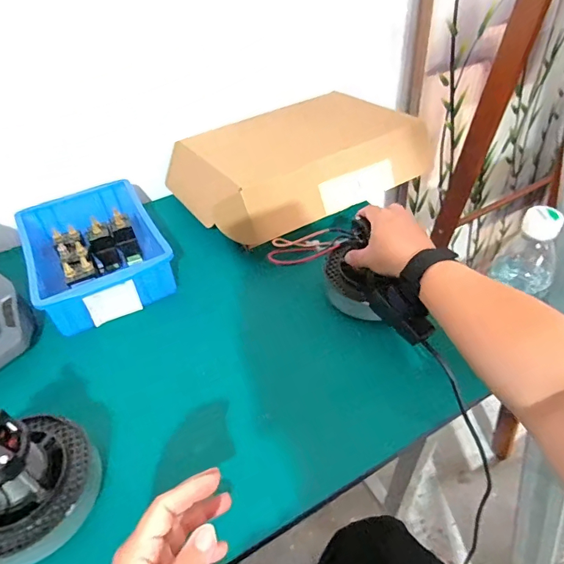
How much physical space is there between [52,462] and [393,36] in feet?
3.156

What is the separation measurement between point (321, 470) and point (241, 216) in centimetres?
34.8

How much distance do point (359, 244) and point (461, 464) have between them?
0.898 meters

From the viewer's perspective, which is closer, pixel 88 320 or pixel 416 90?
pixel 88 320

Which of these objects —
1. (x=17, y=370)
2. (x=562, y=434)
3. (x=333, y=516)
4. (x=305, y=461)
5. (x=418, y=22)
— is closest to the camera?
(x=562, y=434)

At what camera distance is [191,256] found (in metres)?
0.670

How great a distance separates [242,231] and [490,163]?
3.203 ft

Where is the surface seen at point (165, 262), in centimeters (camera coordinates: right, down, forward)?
(-15.8, -2.7, 58.5)

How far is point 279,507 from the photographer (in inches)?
16.38

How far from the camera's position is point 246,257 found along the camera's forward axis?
0.652 m

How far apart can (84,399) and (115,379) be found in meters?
0.041

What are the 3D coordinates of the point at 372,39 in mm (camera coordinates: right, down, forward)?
(189, -509, 909)

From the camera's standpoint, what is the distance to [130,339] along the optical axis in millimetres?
577

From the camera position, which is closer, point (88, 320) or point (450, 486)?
point (88, 320)

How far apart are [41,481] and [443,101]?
108.2 cm

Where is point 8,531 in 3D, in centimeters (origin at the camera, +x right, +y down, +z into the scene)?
(-23.1, 21.1, 36.5)

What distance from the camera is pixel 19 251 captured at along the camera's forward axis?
1.967ft

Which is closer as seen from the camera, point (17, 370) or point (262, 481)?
point (262, 481)

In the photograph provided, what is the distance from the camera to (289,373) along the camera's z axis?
0.535 metres

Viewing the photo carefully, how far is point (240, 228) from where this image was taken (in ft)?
2.049

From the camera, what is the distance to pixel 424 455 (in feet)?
3.739

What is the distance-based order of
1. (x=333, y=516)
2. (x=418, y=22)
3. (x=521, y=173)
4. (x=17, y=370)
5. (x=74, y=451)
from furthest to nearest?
1. (x=521, y=173)
2. (x=333, y=516)
3. (x=418, y=22)
4. (x=17, y=370)
5. (x=74, y=451)

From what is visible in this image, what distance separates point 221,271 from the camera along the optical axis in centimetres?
64.4
